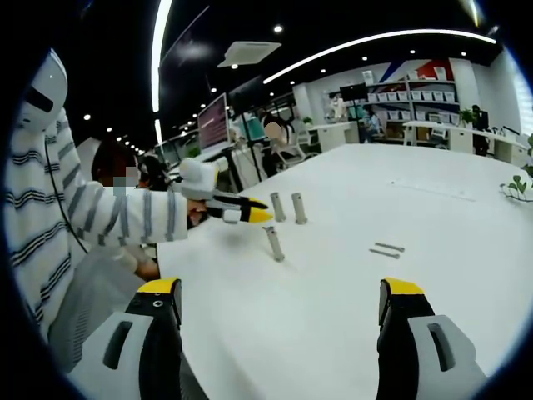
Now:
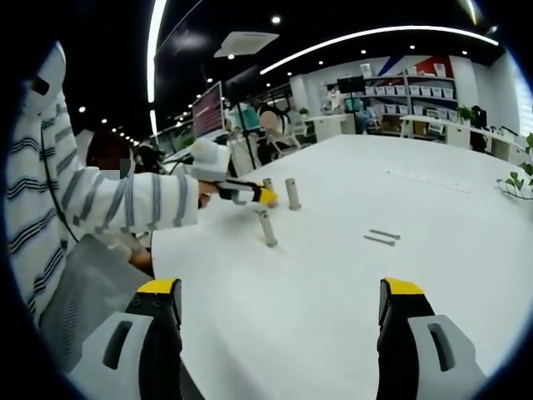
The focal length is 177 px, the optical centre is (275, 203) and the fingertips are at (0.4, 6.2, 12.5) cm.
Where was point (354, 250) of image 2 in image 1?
[359, 263]
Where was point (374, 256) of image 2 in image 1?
[378, 268]
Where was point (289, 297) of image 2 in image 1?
[295, 310]
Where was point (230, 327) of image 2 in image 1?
[236, 339]
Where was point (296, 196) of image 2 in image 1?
[303, 210]
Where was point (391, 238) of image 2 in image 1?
[396, 251]
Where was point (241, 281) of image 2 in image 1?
[247, 295]
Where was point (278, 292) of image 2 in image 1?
[284, 306]
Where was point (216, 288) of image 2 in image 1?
[222, 301]
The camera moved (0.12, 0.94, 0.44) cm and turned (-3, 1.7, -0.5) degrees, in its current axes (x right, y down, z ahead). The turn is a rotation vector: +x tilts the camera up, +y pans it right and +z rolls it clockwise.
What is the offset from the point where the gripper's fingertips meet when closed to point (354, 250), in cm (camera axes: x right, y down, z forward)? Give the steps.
In image 1: (359, 263)
Lens distortion: too large to triangulate
Estimated depth ≈ 23.0 cm
Right of the camera ≈ 11.4 cm
Down from the camera ≈ 6.7 cm
Offset = (right, down, depth) - fingertips = (11.4, 6.7, 23.0) - (0.4, 6.2, 12.5) = (11.0, 0.5, 10.5) cm
Between the fingers? no
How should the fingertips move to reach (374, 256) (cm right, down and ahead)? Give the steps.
In image 1: (378, 268)
Lens distortion: too large to triangulate
Estimated depth ≈ 20.9 cm
Right of the camera ≈ 13.6 cm
Down from the camera ≈ 7.2 cm
Offset = (right, down, depth) - fingertips = (13.6, 7.2, 20.9) - (0.4, 6.2, 12.5) = (13.2, 1.0, 8.4) cm
Between the fingers? no
